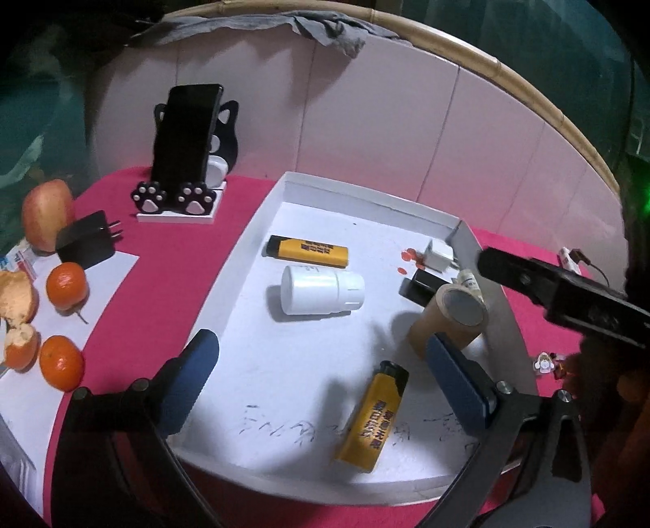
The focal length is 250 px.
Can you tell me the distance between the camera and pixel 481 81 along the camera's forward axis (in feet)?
0.746

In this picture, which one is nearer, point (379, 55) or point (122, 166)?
point (379, 55)

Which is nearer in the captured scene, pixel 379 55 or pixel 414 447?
pixel 414 447

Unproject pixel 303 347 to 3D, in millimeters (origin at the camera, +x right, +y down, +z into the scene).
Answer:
(-13, 58, 173)

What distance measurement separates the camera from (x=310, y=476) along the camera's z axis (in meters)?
0.107

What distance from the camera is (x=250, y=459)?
108mm

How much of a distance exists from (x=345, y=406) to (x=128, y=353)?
0.519ft

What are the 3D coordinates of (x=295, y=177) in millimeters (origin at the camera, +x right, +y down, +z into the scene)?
(-32, -107, 290)

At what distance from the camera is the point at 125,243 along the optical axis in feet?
0.675

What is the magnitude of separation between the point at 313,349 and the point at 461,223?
0.864 feet

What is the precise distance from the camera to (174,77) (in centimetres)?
23.1

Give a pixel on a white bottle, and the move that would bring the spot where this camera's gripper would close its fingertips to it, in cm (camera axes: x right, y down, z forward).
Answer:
(321, 293), offset (0.0, -1.6, 4.2)

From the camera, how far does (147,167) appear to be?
1.053 ft

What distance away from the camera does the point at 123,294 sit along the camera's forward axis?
16.5cm

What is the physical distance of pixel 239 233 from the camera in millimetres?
251

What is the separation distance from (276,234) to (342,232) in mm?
76

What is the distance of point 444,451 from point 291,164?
0.368 metres

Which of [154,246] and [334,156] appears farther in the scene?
[334,156]
